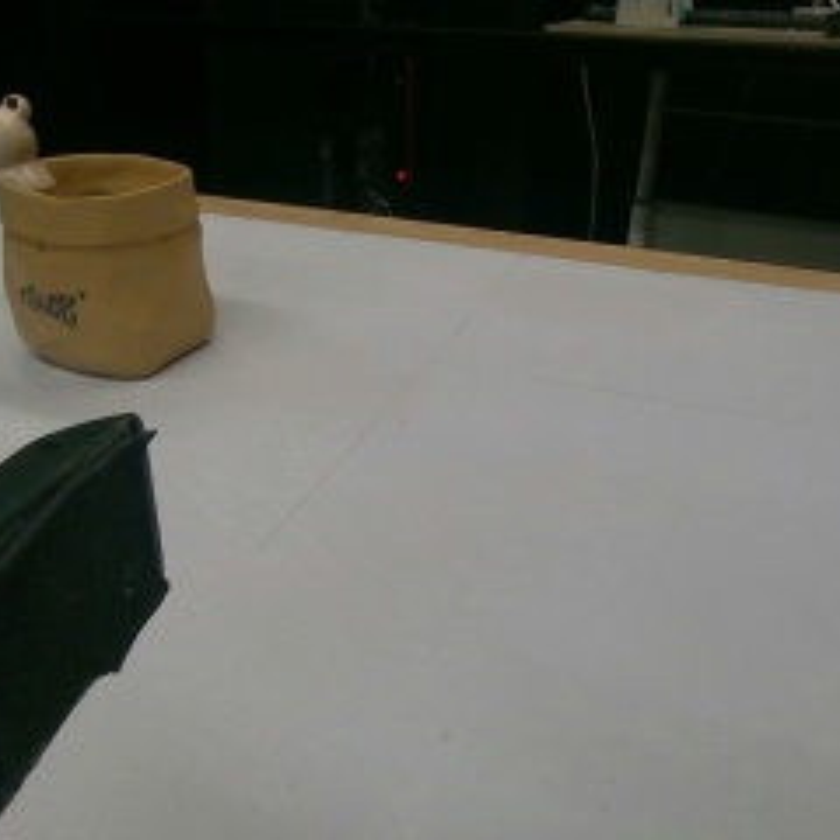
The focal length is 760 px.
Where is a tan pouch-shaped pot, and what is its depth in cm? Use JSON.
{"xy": [103, 264], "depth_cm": 28.9}
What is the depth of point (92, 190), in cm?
33.1
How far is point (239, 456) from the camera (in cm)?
26.9
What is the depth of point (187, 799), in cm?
16.0
